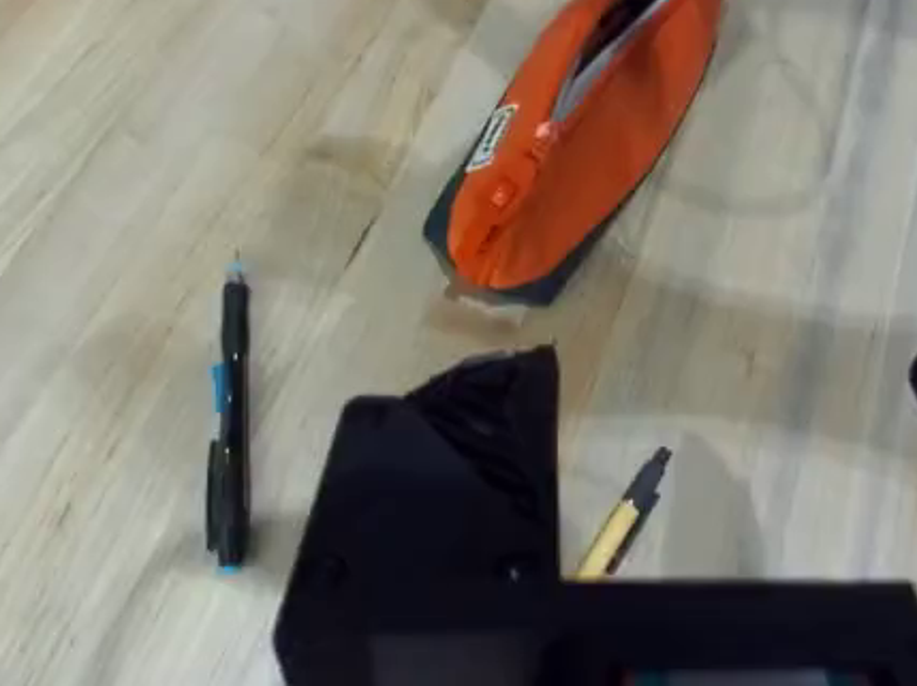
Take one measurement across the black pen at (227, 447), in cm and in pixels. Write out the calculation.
Real size ≈ 13.5 cm
Opposite edges: (227, 272), (227, 569)
Size in pixels = 569 - 272 = 297 px
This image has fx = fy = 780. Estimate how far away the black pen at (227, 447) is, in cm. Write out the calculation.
Depth = focal length × real size / size in pixels = 780 × 13.5 / 297 = 35.5 cm
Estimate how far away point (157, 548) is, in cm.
32.9
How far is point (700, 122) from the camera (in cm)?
46.0
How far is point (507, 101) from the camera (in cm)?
36.5
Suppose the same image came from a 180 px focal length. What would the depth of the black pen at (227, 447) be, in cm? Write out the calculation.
Depth = focal length × real size / size in pixels = 180 × 13.5 / 297 = 8.2 cm
